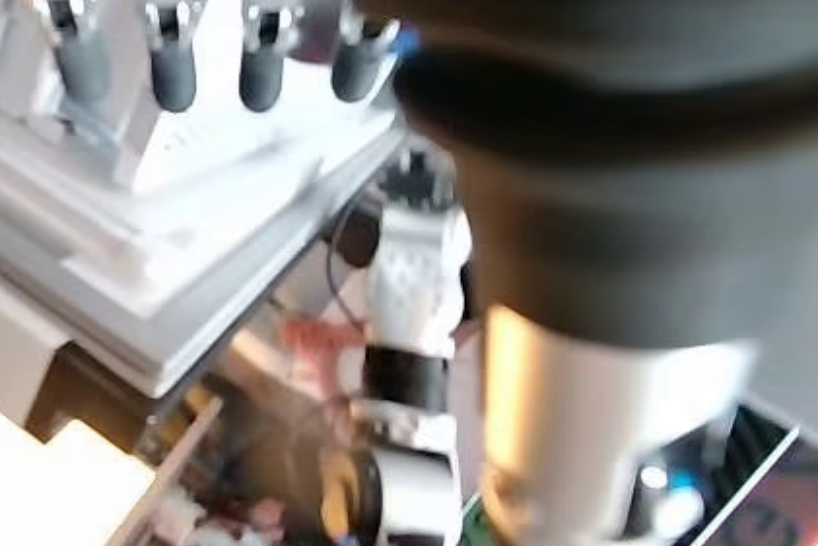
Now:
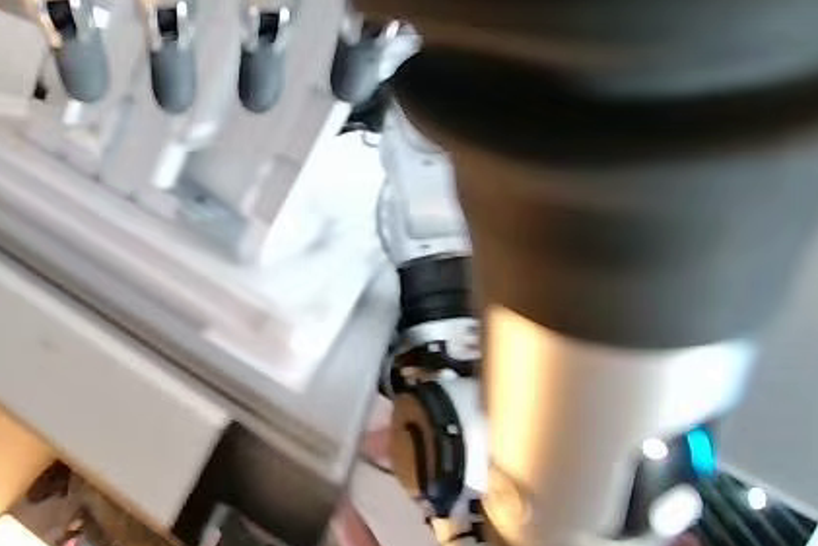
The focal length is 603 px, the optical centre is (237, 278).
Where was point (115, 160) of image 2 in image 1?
[2, 80]
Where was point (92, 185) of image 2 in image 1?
out of view
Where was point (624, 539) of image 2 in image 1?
on the gripper
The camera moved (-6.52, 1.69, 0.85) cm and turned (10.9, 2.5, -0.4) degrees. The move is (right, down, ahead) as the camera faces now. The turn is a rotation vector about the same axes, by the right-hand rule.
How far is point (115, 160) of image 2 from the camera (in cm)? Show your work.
Same point in image 1: (2, 80)
Lens distortion: small
Corrected for the turn = (2, 80) rotated by (-10.9, -2.5, 0.4) degrees = (-17, 197)
Parallax in x = -17 - 115 = -132 px
Pixels from centre = -17 - 237 = -254 px
Depth = (focal length · move right - pixels from centre · move ahead) / parallax = (603 · (-6.52) - (-254) · 0.85) / (-132) = (-3931.56 - (-215.9)) / (-132) = -3715.66 / (-132) = 28.1 cm
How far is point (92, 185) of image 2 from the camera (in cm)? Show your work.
Same point in image 1: out of view, so can't triangulate
Depth ≈ 27.8 cm
